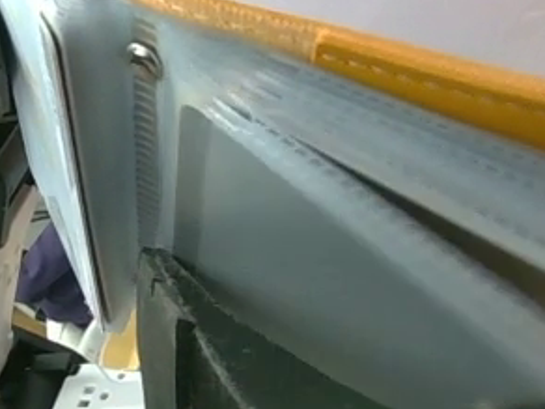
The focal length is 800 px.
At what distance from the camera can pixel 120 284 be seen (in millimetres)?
156

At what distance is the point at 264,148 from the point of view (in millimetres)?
122

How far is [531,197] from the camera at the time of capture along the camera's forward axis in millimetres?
108

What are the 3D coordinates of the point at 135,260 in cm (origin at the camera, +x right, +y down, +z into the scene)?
(-2.6, 1.1, 15.4)

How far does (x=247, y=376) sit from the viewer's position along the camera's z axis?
89mm

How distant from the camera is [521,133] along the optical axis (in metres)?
0.104

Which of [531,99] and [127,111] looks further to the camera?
[127,111]

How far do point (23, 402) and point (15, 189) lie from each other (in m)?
0.195

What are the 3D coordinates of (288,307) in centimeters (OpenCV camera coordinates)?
(0.2, 1.7, 13.6)

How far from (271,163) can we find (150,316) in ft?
0.107

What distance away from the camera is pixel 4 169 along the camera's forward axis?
1.136ft

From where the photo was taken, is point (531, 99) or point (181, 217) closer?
point (531, 99)

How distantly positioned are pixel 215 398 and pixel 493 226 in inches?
1.81

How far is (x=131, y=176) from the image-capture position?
0.140 metres

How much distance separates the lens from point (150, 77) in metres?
0.126

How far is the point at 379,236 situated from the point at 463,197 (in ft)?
0.044

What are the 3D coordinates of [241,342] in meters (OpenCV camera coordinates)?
(-0.004, 0.017, 0.101)

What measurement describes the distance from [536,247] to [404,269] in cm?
1.8

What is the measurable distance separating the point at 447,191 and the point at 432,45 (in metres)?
0.569

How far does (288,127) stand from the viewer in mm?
118
